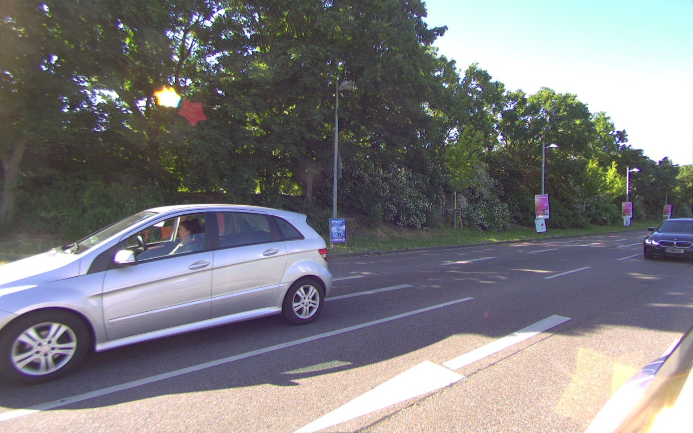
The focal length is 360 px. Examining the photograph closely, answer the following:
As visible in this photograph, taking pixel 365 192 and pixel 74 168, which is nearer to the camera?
pixel 74 168

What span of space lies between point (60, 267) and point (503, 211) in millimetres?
24820

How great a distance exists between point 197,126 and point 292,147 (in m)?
3.32

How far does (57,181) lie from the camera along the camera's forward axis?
42.7ft

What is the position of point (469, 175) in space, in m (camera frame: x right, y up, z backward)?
(9.42, 2.58, -26.36)

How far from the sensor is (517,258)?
40.5ft

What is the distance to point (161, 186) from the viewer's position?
16780 mm

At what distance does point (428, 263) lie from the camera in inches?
435

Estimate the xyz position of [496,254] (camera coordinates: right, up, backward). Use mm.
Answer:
(5829, -1517, -13504)

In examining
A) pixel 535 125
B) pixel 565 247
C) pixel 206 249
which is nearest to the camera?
pixel 206 249

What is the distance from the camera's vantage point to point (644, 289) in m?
7.22

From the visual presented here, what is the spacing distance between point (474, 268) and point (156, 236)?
27.2 ft

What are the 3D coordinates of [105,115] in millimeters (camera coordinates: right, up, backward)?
(-7468, 2952, -11302)

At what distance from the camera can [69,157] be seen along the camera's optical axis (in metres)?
14.6

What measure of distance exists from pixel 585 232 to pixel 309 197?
22752mm

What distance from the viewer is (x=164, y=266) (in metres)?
3.82

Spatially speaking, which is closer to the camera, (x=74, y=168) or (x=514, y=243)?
(x=74, y=168)

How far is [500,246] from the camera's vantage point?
16832 millimetres

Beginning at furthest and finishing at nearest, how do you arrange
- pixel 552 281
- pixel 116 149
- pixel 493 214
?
pixel 493 214, pixel 116 149, pixel 552 281

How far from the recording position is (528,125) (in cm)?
2833

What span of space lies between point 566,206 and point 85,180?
36582 mm

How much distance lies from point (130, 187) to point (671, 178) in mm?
61297
